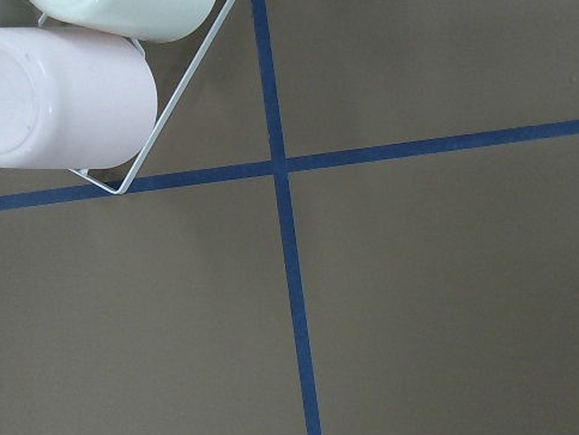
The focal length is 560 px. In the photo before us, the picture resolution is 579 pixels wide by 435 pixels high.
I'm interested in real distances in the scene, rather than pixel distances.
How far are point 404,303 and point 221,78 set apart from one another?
202 millimetres

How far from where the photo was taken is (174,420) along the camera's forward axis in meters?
0.39

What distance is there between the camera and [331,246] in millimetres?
389

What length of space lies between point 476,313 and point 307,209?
138 mm

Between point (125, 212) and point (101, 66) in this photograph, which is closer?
point (101, 66)

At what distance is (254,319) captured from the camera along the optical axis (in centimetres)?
39.0

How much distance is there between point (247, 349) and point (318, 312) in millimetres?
56

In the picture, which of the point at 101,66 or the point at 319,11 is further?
the point at 319,11

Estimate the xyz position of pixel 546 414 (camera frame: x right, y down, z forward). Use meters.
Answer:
(0.178, 0.137, 0.396)

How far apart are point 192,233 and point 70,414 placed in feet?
0.51

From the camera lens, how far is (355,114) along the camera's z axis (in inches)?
15.23

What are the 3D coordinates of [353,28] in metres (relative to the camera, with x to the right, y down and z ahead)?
(0.043, -0.130, 0.385)

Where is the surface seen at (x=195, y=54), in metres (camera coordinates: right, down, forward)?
(-0.064, -0.111, 0.378)

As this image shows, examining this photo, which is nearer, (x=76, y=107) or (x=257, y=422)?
(x=76, y=107)

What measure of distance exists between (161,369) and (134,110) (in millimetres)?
198

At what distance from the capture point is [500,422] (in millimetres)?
396

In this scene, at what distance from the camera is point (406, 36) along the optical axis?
0.39 m

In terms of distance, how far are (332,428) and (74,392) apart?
0.18m

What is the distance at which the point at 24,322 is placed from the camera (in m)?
0.39

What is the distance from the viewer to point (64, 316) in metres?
0.39

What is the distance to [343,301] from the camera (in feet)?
1.28
